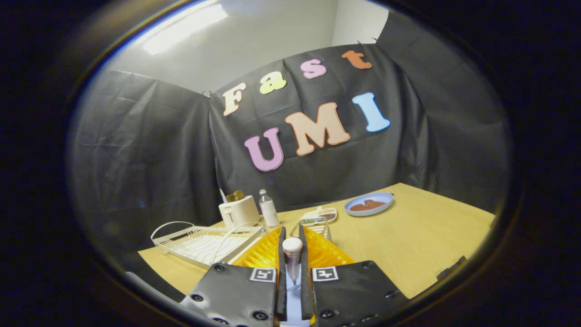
Which sits closer to the camera, pixel <207, 167> or pixel <219, 83>, in this frame? pixel <207, 167>
If you stretched a string from pixel <299, 197> straight to pixel <207, 167>, how long would it be? Answer in cm. around 75.4 cm
Is pixel <299, 197> less than 50 cm away from where the picture was taken? Return a boolean. false
How far away from the viewer does pixel <197, 130> sit? Answer in cm. around 100.0 cm
40 cm — is pixel <322, 119> closer than that to the camera? Return a boolean. false
